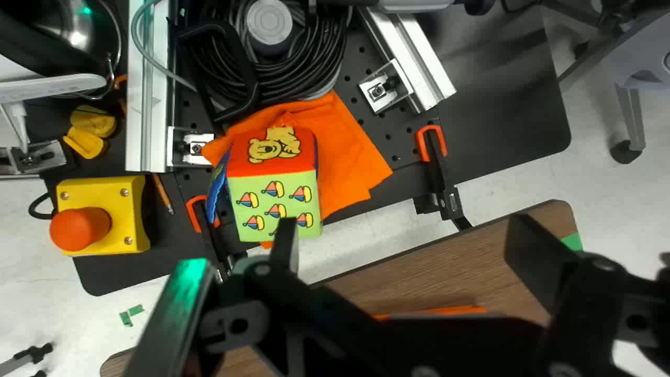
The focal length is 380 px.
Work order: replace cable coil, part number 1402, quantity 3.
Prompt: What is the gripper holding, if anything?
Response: Nothing that can be seen

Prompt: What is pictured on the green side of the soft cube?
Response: The green side has a repeated pattern of small sailboats.

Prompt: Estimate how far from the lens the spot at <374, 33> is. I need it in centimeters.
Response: 42.9 centimetres

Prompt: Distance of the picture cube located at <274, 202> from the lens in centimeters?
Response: 36.1 centimetres

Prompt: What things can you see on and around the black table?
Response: There is a soft picture cube, an orange cloth, a coil of dark cable, metal rails, clamps with orange parts, and a yellow box with a red button.

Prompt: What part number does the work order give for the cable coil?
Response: The work order gives part number 1402 for the cable coil.

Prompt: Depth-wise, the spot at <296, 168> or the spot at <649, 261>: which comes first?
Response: the spot at <296, 168>

